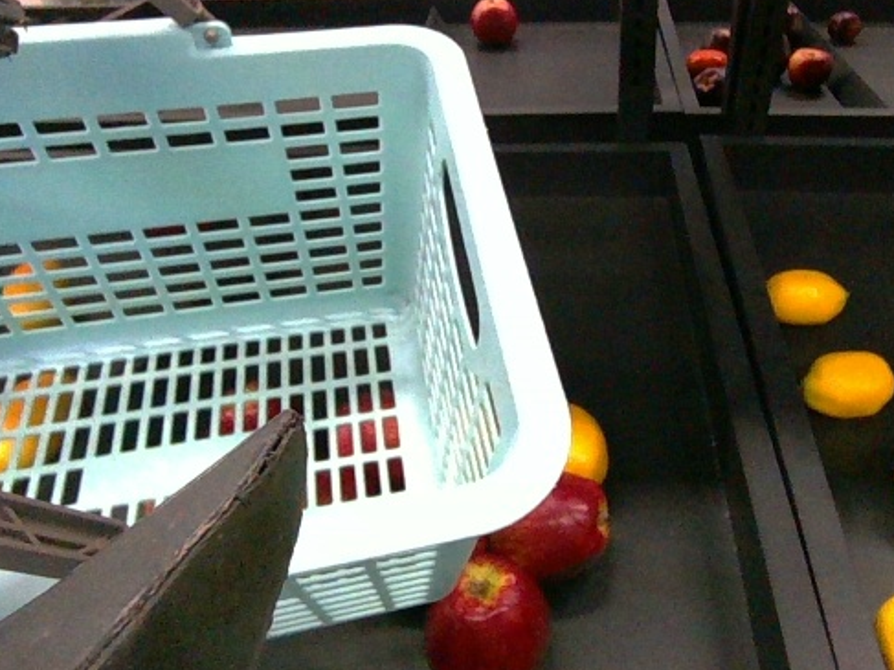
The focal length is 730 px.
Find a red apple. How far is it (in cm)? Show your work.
Pixel: (485, 636)
Edge pixels: (426, 620), (549, 620)
Apparent size = 549 - 426 = 123 px
Physical size: about 7.6 cm
Depth = focal length * physical size / apparent size = 730 * 7.6 / 123 = 45.1 cm
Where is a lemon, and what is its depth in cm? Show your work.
Pixel: (852, 380)
Edge pixels: (849, 351), (849, 417)
Apparent size = 417 - 351 = 66 px
Physical size: about 6.1 cm
Depth = focal length * physical size / apparent size = 730 * 6.1 / 66 = 67.5 cm
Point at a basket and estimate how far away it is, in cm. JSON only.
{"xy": [221, 232], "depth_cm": 42.5}
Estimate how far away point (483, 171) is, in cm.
31.5
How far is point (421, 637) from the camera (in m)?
0.443
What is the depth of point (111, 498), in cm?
39.4
